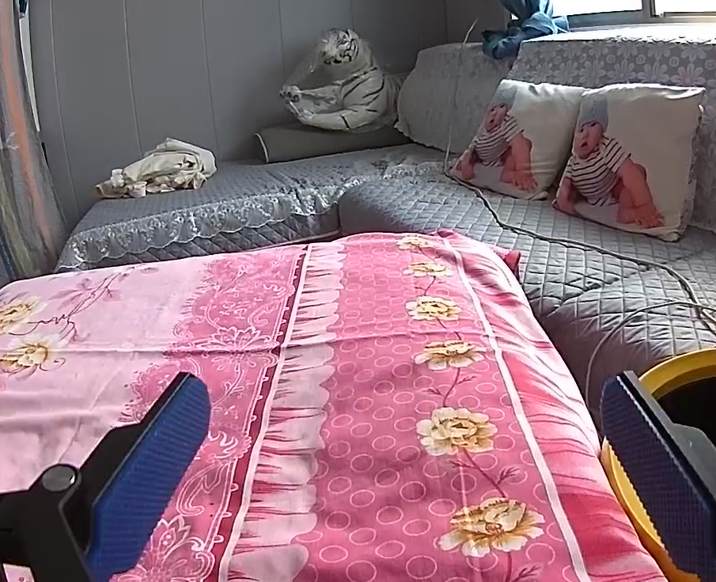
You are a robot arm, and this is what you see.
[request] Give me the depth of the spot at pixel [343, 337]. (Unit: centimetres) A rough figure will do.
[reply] Approximately 43 centimetres
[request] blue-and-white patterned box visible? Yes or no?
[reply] No
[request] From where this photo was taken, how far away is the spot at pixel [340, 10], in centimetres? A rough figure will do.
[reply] Approximately 226 centimetres
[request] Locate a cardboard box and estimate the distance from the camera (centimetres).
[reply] Not in the image
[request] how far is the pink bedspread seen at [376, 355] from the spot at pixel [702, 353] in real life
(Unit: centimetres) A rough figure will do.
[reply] Approximately 30 centimetres
